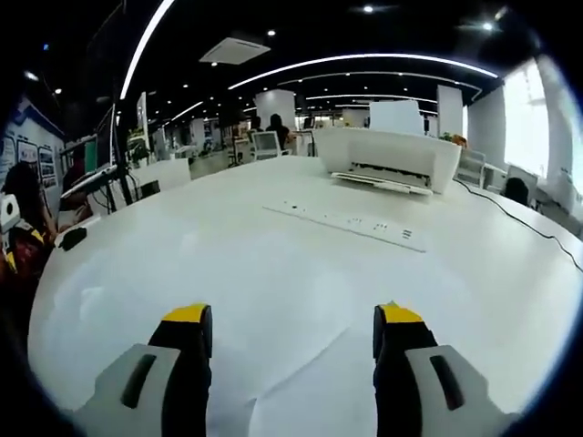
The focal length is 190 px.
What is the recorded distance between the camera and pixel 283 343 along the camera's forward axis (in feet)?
0.399

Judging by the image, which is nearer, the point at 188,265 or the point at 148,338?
the point at 148,338

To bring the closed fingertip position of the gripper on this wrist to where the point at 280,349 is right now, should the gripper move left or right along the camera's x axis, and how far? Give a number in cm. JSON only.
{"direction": "left", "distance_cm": 2.0}

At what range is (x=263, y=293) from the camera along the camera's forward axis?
170mm

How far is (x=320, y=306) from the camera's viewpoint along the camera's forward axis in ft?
0.503

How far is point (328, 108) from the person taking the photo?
4896 millimetres

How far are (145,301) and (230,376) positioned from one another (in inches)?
5.07

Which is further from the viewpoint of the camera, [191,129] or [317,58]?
[191,129]

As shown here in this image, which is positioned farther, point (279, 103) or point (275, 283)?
point (279, 103)

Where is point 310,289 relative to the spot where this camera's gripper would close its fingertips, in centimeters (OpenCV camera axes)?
(0.6, 0.9, 4.4)

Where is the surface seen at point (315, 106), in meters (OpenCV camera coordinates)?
(0.693, -3.402, 4.901)

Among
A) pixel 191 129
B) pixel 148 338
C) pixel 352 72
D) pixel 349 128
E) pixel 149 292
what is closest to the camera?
pixel 148 338

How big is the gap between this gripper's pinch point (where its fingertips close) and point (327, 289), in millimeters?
50

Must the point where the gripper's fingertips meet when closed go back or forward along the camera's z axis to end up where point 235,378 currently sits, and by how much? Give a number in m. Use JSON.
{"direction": "back", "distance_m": 0.034}

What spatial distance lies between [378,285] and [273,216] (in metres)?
0.208

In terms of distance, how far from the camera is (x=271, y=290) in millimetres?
173

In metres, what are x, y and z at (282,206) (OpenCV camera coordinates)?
(-0.017, -0.029, 0.361)

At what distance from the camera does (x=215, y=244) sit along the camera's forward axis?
0.828 feet

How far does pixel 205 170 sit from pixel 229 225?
5032mm

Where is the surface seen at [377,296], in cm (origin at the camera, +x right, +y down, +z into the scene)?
(7.9, 6.9, 15.5)

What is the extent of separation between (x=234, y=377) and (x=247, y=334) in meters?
0.039

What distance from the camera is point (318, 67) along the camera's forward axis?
3.798m

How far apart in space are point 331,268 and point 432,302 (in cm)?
11.4

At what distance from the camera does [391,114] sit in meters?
0.605

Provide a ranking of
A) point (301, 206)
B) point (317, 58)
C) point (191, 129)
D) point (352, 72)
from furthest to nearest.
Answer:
point (191, 129), point (352, 72), point (317, 58), point (301, 206)

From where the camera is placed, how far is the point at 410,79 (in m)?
3.480

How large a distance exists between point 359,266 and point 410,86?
6628 mm
